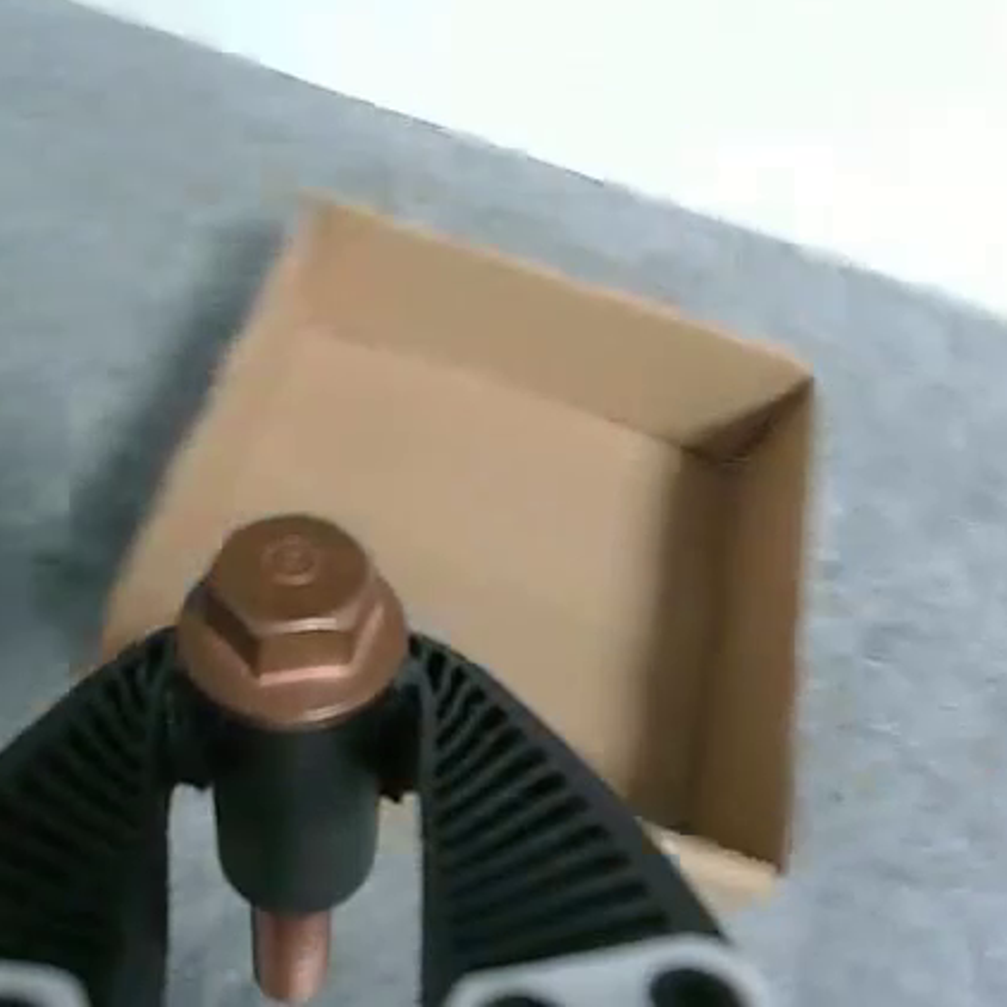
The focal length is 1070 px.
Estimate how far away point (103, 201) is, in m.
0.36
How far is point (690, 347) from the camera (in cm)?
30.4
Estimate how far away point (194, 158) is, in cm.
37.9
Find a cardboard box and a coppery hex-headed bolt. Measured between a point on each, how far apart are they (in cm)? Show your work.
Cardboard box: at (566, 464), depth ≈ 33.1 cm
Coppery hex-headed bolt: at (292, 626), depth ≈ 10.1 cm
Difference in the image plane ≈ 7.0 cm
Depth difference = 33.1 - 10.1 = 23.0 cm
Distance = √(difference in the image plane² + depth difference²) = √(7.0² + 23.0²) = 24.0 cm
